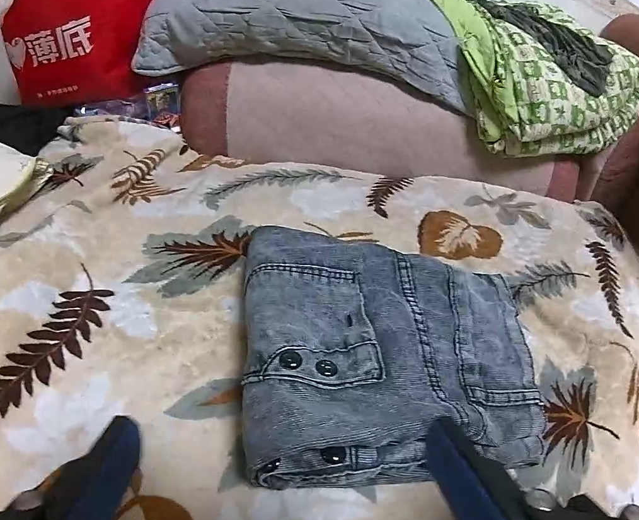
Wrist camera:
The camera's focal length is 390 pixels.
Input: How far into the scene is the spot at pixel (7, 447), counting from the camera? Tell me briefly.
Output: It's roughly 17.8 centimeters from the lens.
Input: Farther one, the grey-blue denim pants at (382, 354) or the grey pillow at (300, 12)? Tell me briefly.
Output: The grey pillow is further.
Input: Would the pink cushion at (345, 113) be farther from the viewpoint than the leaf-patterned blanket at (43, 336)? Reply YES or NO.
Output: YES
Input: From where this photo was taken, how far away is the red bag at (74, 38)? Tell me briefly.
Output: Roughly 47.0 centimeters from the viewpoint.
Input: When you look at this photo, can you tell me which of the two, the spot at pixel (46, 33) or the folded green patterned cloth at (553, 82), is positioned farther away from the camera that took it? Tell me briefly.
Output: I think the folded green patterned cloth at (553, 82).
